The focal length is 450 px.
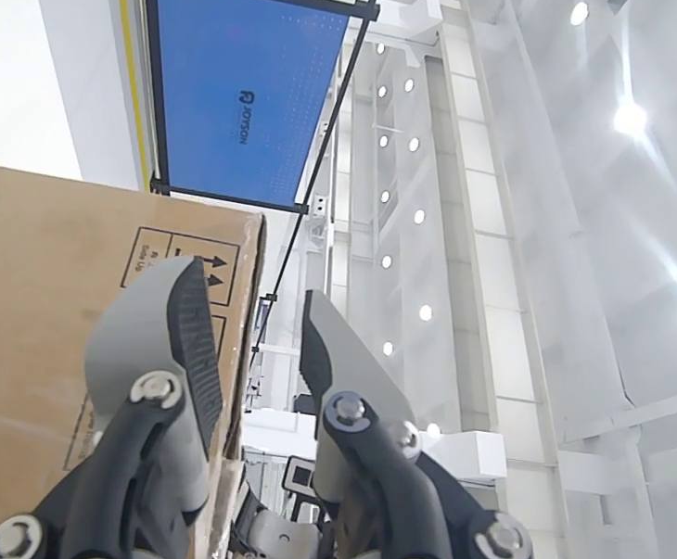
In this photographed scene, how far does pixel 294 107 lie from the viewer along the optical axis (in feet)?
8.519

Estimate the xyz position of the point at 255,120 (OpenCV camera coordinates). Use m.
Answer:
(-0.491, -0.958, 2.648)

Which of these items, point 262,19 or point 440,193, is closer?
point 262,19

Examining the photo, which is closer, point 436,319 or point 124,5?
point 124,5

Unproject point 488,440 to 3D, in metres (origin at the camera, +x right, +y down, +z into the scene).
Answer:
(2.434, 2.653, 7.599)

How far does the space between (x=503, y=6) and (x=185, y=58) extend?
1114.3 cm

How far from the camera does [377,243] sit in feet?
38.357

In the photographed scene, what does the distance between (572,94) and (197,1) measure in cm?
953.5

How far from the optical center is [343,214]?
38.592 feet

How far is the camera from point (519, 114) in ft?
35.340

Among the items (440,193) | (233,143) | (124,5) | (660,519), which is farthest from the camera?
(440,193)

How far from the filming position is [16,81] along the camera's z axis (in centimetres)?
23.7

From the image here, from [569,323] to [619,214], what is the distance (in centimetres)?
209.2

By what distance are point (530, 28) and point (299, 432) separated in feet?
32.175

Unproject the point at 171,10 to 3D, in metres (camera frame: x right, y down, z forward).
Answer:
(-0.802, -1.313, 2.069)

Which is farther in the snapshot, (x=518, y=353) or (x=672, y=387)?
(x=518, y=353)

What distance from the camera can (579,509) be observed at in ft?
25.555

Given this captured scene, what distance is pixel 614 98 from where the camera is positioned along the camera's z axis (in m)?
8.709

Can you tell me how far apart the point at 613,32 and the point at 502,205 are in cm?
359.1

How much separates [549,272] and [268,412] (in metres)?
6.136

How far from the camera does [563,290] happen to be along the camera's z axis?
9316 millimetres

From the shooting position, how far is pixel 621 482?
7479 millimetres

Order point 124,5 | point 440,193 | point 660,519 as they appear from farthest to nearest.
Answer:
point 440,193, point 660,519, point 124,5
